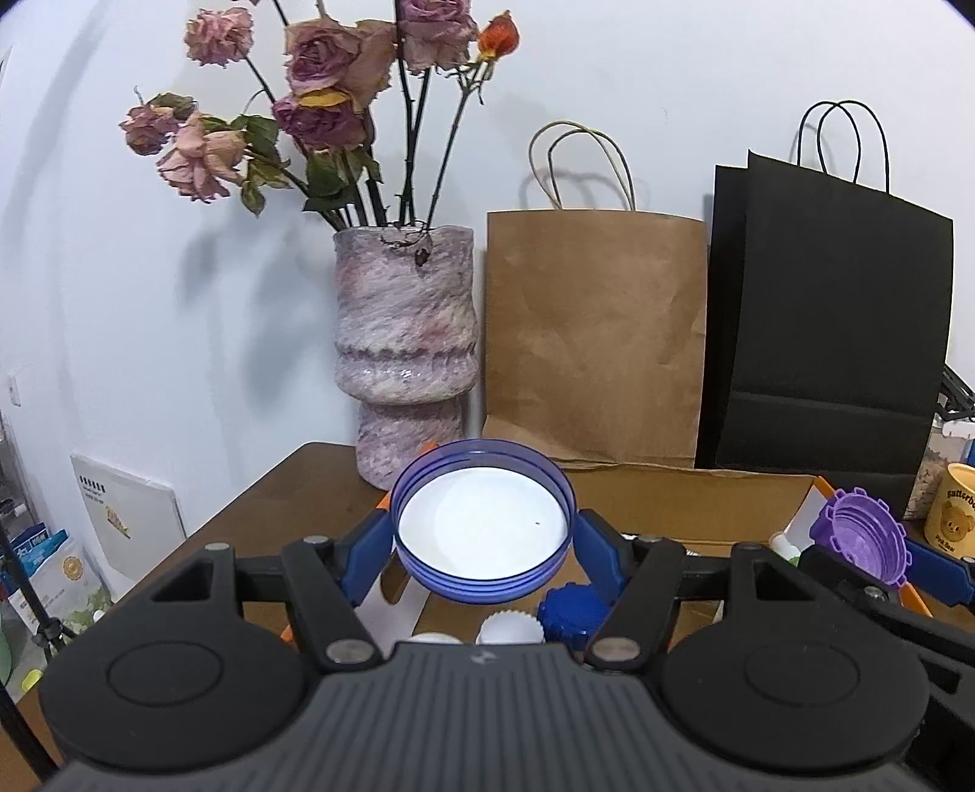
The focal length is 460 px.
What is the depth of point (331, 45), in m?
0.207
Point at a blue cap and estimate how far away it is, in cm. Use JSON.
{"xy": [573, 611], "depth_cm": 25.5}
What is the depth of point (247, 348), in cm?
54.4
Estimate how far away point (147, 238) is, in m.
0.522
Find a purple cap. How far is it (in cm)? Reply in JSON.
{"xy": [858, 526], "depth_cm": 14.5}
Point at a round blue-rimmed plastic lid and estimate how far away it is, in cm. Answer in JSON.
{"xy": [523, 460], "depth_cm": 17.4}
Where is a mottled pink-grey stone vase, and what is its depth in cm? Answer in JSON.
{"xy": [407, 323], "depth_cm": 35.6}
